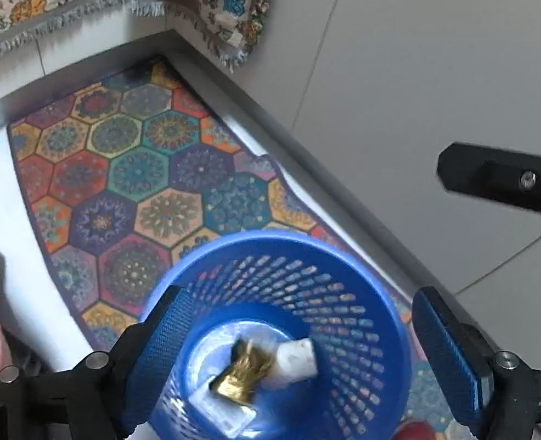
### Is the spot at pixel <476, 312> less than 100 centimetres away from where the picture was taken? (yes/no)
yes

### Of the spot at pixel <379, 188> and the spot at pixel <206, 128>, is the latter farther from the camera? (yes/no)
yes

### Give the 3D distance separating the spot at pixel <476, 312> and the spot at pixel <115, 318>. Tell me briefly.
About 57.1 centimetres apart.

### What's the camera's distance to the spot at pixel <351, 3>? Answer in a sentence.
It's 39.1 centimetres away.

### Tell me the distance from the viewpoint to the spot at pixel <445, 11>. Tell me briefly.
30.4 centimetres from the camera.

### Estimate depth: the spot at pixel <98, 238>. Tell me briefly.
Around 55.6 centimetres.

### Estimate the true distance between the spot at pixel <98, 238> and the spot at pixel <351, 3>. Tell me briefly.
approx 55.2 centimetres

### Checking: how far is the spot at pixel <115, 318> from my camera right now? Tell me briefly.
Roughly 49.1 centimetres.

